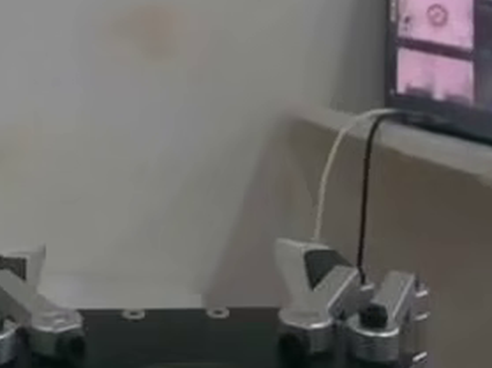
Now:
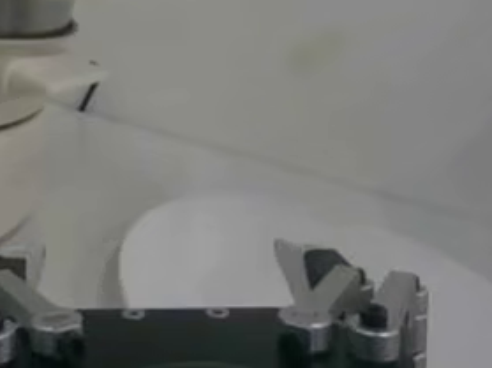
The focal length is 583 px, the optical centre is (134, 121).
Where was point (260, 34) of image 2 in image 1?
out of view
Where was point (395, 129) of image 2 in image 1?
[82, 217]
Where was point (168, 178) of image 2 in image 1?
out of view
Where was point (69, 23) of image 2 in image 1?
out of view
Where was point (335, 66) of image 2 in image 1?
[18, 165]
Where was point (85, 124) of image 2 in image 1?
out of view
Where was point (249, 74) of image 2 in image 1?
out of view
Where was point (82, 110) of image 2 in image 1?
out of view
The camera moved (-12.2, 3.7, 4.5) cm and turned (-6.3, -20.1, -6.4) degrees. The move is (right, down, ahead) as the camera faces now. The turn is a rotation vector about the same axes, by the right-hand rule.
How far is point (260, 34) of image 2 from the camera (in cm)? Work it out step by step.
Match in image 1: out of view, so can't triangulate
Depth by eye ≈ 67.5 cm
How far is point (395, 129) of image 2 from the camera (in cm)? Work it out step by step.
Match in image 1: (82, 217)
Lens distortion: small
Without the rotation = (82, 217) rotated by (6.3, 20.1, 6.4) degrees = (282, 159)
Parallax in x = 282 - 395 = -113 px
Pixels from centre = 282 - 134 = 148 px
Depth = (focal length × move right - pixels from centre × move ahead) / parallax = (583 × (-12.2) - 148 × 4.5) / (-113) = (-7112.6 - 666) / (-113) = -7778.6 / (-113) = 68.8 cm
